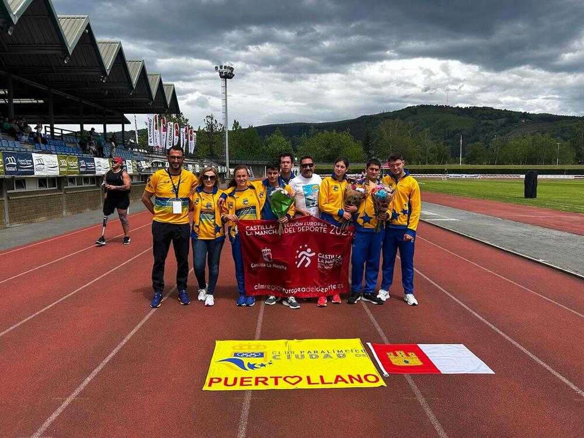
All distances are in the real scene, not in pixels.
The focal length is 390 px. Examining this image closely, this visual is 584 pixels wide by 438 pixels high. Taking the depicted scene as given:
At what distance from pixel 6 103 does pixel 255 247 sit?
34.0m

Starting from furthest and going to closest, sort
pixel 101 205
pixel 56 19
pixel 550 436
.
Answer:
pixel 101 205 > pixel 56 19 > pixel 550 436

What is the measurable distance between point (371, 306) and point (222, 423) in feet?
10.3

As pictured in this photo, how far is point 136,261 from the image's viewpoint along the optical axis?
8.63m

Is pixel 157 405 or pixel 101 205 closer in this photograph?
pixel 157 405

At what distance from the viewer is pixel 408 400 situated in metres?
3.38

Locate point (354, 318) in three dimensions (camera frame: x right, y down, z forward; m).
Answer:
(0.83, 1.32, 5.23)

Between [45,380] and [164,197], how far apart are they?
2.57 metres

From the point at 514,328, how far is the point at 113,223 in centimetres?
1364

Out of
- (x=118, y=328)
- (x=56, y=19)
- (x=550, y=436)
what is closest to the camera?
(x=550, y=436)

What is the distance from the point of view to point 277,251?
5.77m

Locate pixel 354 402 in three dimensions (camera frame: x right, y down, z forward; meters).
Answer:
(0.53, 1.56, 3.35)

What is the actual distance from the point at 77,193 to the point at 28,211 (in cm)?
405

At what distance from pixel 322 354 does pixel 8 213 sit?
13591mm

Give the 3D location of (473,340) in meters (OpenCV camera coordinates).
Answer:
(2.12, 1.42, 4.59)

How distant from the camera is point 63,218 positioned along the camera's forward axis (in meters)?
16.6

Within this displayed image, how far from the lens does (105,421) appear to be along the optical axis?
122 inches

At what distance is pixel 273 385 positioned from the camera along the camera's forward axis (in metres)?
3.55

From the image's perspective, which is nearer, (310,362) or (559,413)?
(559,413)

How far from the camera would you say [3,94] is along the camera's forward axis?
27.4 m

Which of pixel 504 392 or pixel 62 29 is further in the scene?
pixel 62 29

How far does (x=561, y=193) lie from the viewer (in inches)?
1196

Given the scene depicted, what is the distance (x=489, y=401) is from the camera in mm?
3377
